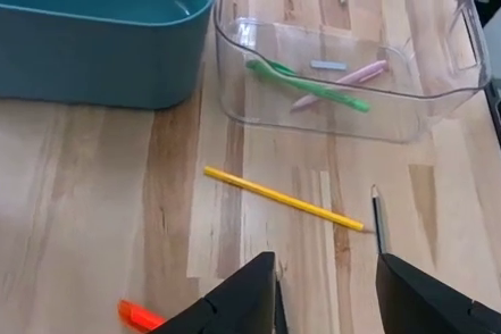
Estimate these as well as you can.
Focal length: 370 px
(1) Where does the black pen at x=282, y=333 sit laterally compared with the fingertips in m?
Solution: The left-right offset of the black pen at x=282, y=333 with respect to the end effector is 0.024 meters left.
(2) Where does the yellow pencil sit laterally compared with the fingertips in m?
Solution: The left-right offset of the yellow pencil with respect to the end effector is 0.092 meters left.
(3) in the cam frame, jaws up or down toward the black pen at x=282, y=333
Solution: For the jaws to point directly at the black pen at x=282, y=333, the camera frame direction is down.
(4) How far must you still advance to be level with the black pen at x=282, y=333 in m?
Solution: The axial distance from the jaws to the black pen at x=282, y=333 is 0.153 meters.
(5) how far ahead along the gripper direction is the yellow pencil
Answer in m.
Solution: To be level with the yellow pencil, the gripper must still advance 0.238 meters.
